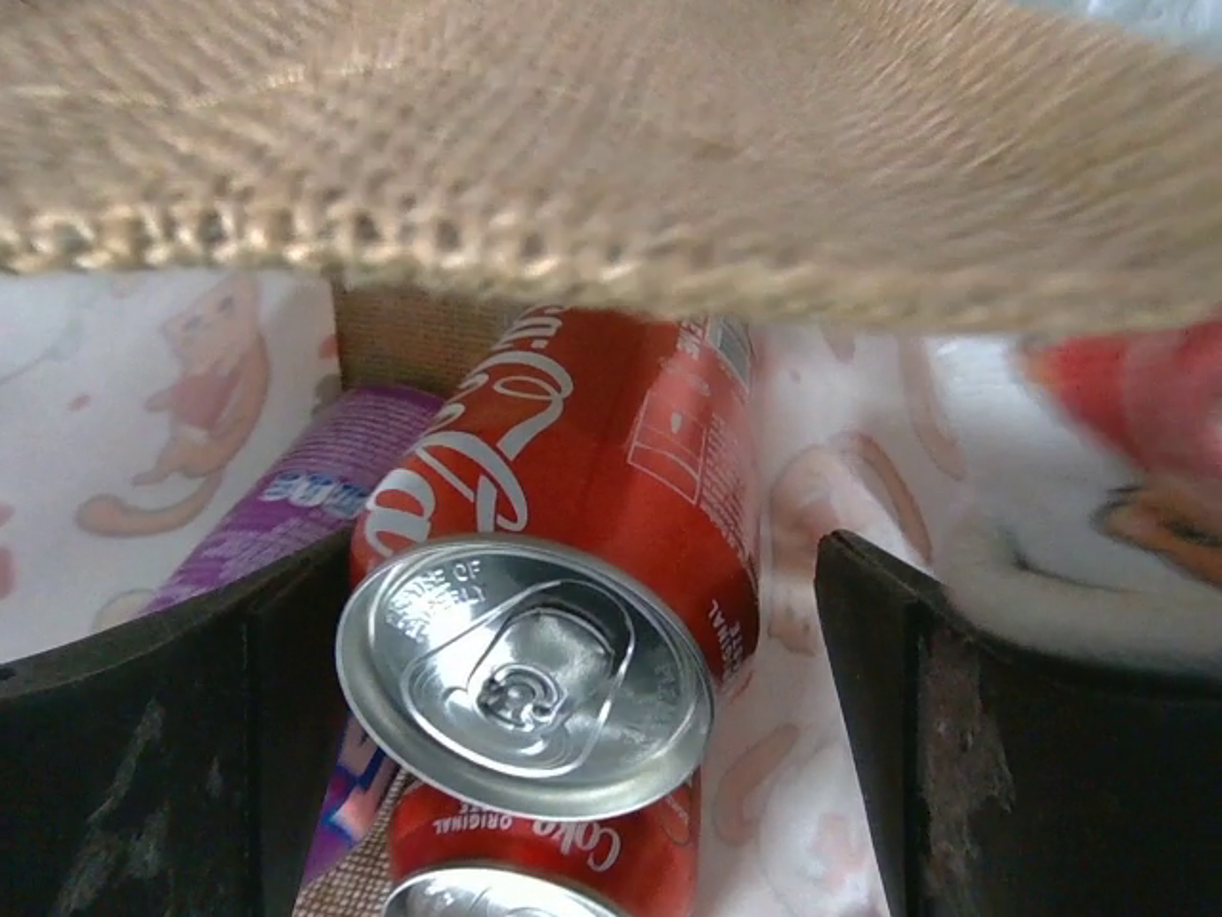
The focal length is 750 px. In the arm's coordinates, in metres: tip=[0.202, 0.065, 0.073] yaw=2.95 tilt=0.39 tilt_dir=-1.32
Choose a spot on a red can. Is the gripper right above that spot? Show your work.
Red can: at (461, 858)
Going straight down, the gripper lands at: (609, 537)
Error right in the image ≈ -0.019 m
Error up in the image ≈ -0.039 m
Image right, in the arm's axes = (cos(yaw), sin(yaw)) = (cos(2.95), sin(2.95)) = (-0.982, 0.190)
Image up, in the arm's axes = (-sin(yaw), cos(yaw)) = (-0.190, -0.982)
Move = error right · image right + error up · image up = -0.019 · (-0.982, 0.190) + (-0.039) · (-0.190, -0.982) = (0.026, 0.035) m
New position = tip + move = (0.202, 0.065) + (0.026, 0.035) = (0.228, 0.100) m
Distance to move = √(0.026² + 0.035²) = 0.044 m
Lined up (within 0.02 m)? 0.044 ≥ 0.02, so no
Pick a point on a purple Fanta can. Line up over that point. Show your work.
Purple Fanta can: at (316, 488)
Going straight down, the gripper lands at: (609, 537)
Error right in the image ≈ -0.061 m
Error up in the image ≈ 0.008 m
Image right, in the arm's axes = (cos(yaw), sin(yaw)) = (cos(2.95), sin(2.95)) = (-0.982, 0.190)
Image up, in the arm's axes = (-sin(yaw), cos(yaw)) = (-0.190, -0.982)
Move = error right · image right + error up · image up = -0.061 · (-0.982, 0.190) + 0.008 · (-0.190, -0.982) = (0.058, -0.019) m
New position = tip + move = (0.202, 0.065) + (0.058, -0.019) = (0.260, 0.046) m
Distance to move = √(0.058² + (-0.019)²) = 0.061 m
Lined up before the move (within 0.02 m)? 0.061 ≥ 0.02, so no
